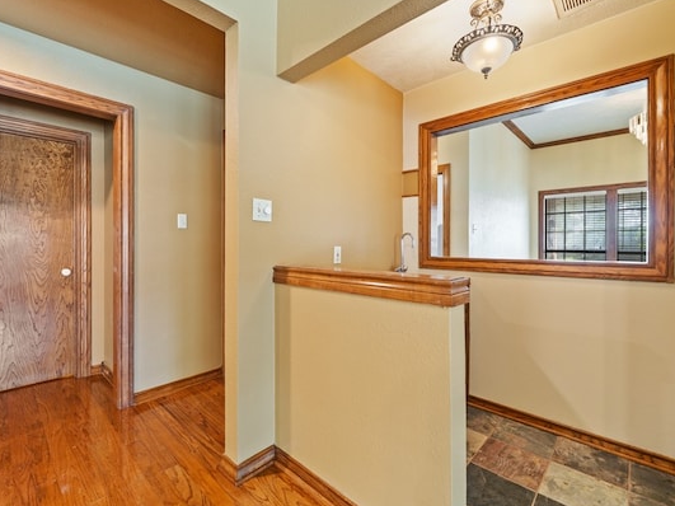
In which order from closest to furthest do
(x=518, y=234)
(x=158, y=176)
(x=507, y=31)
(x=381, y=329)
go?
(x=381, y=329), (x=507, y=31), (x=158, y=176), (x=518, y=234)

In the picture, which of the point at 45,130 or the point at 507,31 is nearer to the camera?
the point at 507,31

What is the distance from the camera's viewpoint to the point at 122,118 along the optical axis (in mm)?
2255

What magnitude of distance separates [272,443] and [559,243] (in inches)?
198

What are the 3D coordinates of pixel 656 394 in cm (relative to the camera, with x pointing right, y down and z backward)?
(169, 75, -178)

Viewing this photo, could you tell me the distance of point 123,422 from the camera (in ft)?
6.71

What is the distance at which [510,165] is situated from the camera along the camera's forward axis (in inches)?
175

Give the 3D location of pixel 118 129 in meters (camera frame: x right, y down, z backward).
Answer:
(-1.51, -0.85, -2.26)

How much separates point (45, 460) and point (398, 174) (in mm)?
2863

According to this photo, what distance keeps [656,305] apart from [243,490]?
230 cm

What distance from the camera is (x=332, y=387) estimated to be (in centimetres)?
148

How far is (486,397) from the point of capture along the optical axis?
2.37 metres

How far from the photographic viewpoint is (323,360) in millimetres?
1519

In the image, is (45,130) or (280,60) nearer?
(280,60)

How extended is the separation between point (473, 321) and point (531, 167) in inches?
145

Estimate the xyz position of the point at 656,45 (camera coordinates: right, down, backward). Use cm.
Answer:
(165, -108, -178)

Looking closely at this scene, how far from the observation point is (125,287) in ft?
7.43

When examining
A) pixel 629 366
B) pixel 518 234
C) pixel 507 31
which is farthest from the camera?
pixel 518 234

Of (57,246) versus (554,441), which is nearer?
(554,441)

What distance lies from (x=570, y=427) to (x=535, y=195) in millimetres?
3952

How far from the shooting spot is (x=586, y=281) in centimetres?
198

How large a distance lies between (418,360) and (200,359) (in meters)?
2.16

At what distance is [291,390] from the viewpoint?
1672 millimetres
